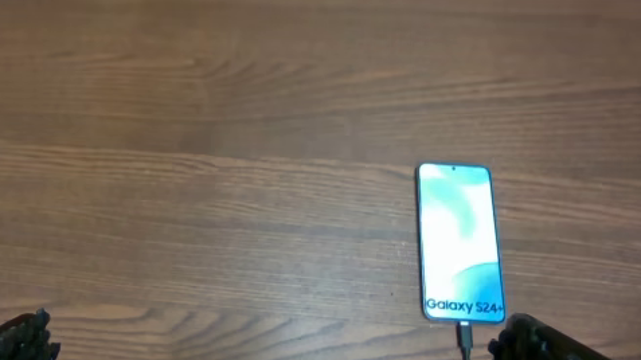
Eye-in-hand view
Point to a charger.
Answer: (465, 336)
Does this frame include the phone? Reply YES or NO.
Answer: YES.
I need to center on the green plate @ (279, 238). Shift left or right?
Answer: I can't tell, because I don't see any green plate.
